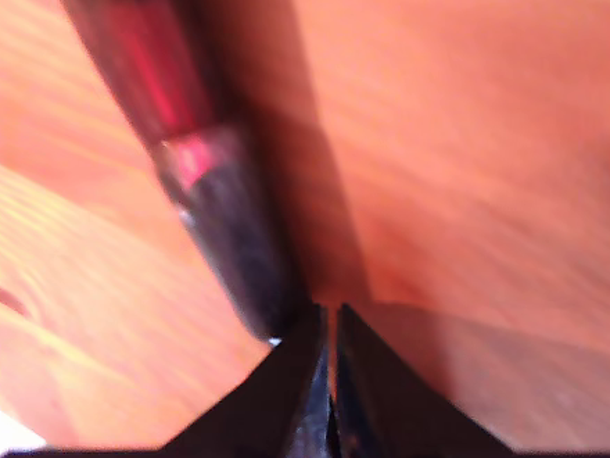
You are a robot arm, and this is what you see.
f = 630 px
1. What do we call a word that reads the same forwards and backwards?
A word that reads the same both ways is called a palindrome.
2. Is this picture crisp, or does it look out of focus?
Blurry and out of focus
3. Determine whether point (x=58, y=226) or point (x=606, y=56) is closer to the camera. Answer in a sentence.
It's point (x=606, y=56).
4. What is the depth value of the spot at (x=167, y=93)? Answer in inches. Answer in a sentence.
I'd say 4.9 in.
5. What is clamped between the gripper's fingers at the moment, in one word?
Nothing
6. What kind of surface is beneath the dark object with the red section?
A wooden surface
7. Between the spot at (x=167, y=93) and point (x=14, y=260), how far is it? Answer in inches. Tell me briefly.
Roughly 3.7 in in a straight line.
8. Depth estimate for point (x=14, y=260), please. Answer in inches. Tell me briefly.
Roughly 7.5 in.
